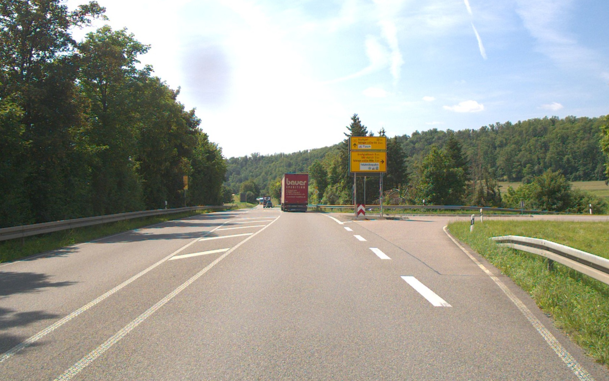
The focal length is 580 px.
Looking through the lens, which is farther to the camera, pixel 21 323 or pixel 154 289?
pixel 154 289

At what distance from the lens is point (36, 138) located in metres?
22.1

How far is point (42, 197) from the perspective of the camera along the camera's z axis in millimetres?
23098

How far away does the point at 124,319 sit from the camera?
703 cm

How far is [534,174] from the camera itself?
7225cm

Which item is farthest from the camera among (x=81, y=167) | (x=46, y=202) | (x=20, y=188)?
(x=81, y=167)

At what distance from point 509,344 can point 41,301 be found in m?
6.45

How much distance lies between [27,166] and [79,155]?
21.2 feet

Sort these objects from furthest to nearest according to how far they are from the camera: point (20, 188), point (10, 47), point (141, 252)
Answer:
point (10, 47) > point (20, 188) > point (141, 252)

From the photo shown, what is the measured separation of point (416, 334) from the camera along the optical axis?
20.8ft

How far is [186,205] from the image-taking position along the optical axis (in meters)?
56.8

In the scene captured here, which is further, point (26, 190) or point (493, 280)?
point (26, 190)

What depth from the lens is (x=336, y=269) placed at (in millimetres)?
11750

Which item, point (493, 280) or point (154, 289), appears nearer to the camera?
point (154, 289)

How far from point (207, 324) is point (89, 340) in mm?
1300

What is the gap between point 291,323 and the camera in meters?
6.85

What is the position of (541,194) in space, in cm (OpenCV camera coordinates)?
(3035, 46, 7321)

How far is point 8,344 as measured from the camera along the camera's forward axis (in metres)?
5.91

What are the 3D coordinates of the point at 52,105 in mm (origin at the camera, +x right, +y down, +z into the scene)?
(-10620, -3423, 24427)

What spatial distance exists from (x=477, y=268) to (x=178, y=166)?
47621 mm

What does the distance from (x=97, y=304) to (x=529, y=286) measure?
6807 mm

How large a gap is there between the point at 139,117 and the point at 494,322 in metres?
30.6

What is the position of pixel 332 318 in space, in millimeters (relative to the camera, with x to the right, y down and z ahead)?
(341, 1498, 7057)
